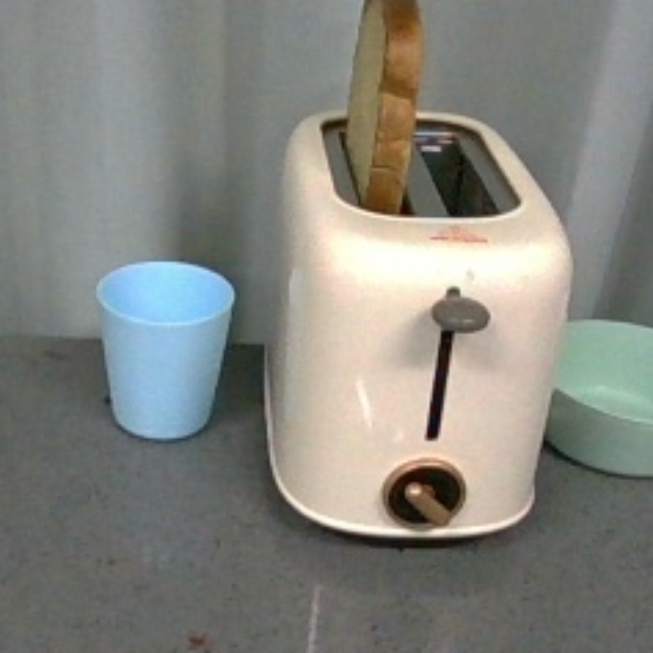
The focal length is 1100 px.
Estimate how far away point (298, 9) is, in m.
0.644
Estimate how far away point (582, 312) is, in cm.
73.0
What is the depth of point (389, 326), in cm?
48.9
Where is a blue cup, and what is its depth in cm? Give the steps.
Position in the image: (163, 309)
Opposite edges: (165, 263), (165, 439)
Size in the image = 439 - 263 = 176 px
Actual size ≈ 10.3 cm
Depth = focal length · actual size / size in the image = 1100 · 10.3 / 176 = 64.4 cm
